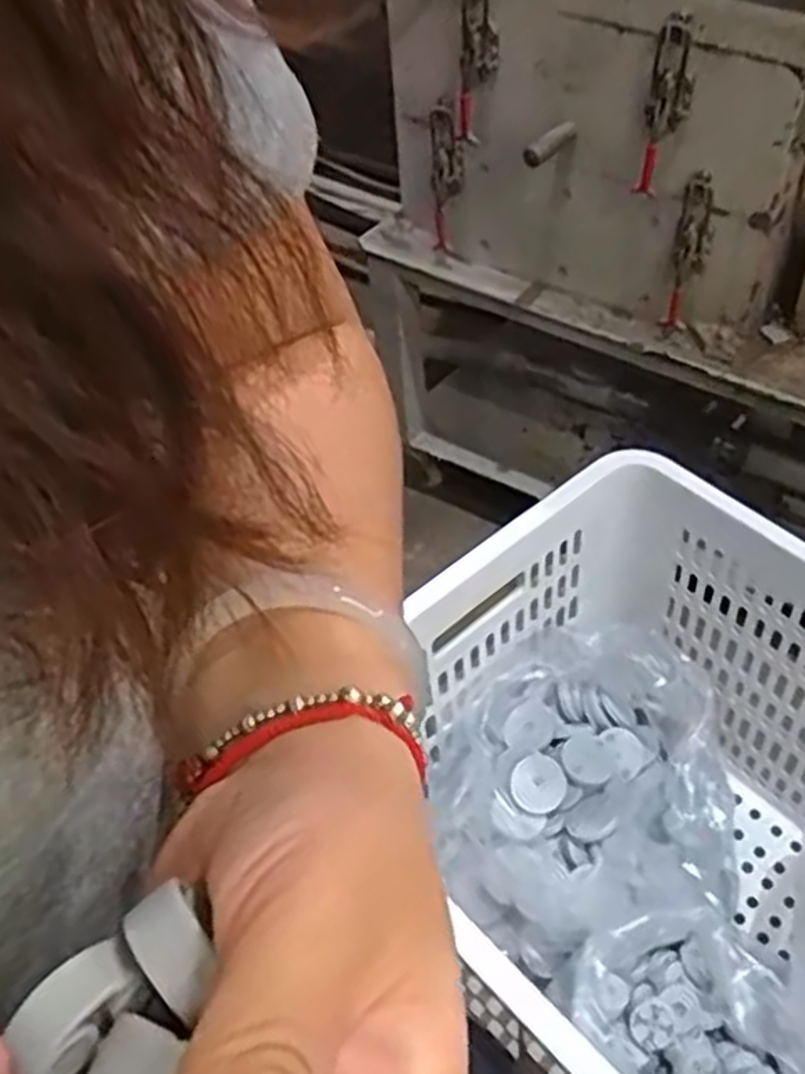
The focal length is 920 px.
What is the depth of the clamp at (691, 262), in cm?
103.4
